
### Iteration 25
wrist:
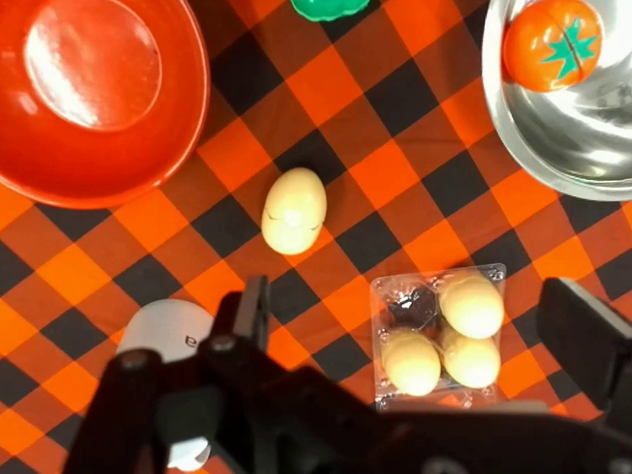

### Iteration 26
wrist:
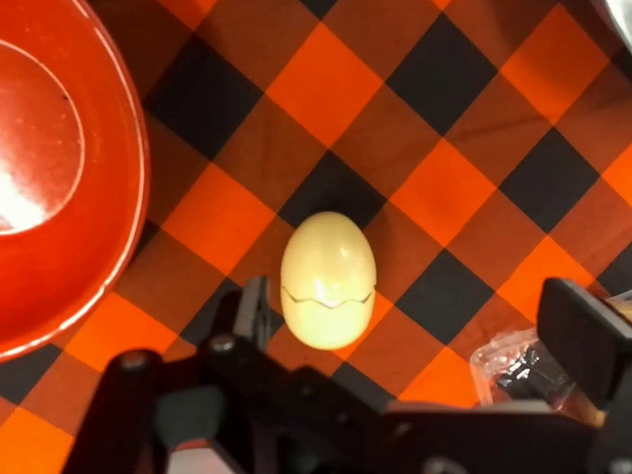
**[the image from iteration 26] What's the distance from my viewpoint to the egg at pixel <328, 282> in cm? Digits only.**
20.1

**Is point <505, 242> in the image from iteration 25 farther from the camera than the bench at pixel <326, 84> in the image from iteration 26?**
yep

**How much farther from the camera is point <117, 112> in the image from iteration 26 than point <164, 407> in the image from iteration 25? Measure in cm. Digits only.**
7.7

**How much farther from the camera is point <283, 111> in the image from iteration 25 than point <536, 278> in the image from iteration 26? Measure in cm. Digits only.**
7.8

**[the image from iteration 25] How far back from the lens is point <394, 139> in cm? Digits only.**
36.1

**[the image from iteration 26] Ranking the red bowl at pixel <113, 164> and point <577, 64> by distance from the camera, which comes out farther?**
point <577, 64>

